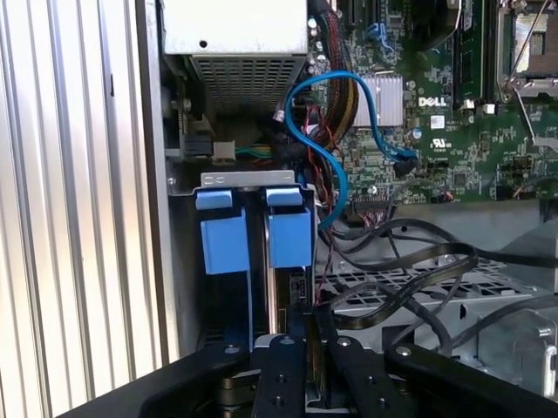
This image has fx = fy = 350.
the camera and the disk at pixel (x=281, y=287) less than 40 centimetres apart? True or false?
True.

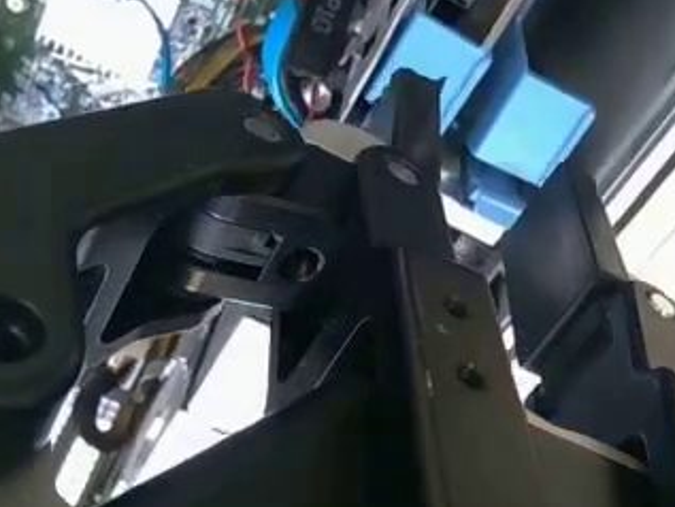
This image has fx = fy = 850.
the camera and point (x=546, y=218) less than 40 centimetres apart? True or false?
True.

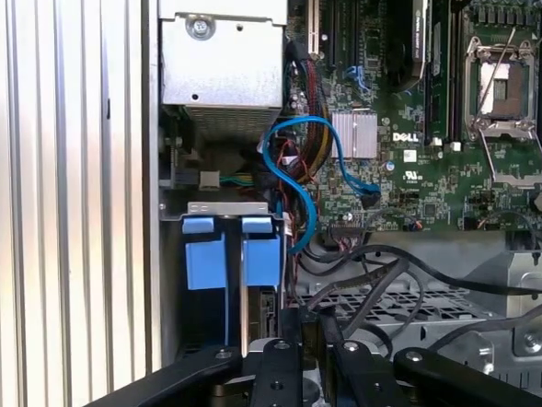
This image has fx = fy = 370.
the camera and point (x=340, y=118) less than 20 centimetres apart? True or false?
False.

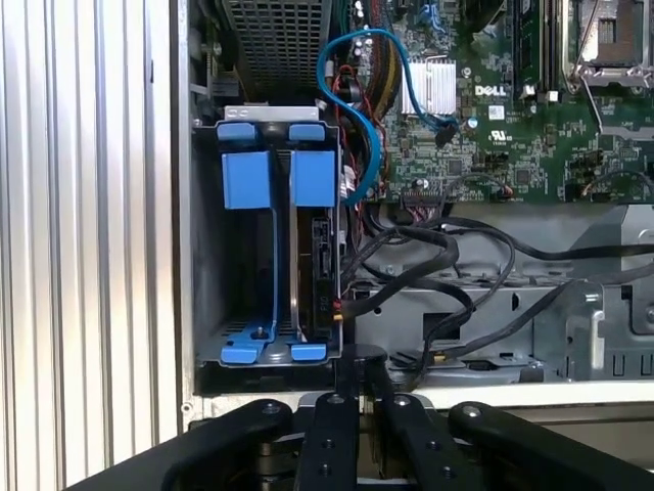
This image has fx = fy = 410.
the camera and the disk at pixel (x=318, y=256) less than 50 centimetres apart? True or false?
True.

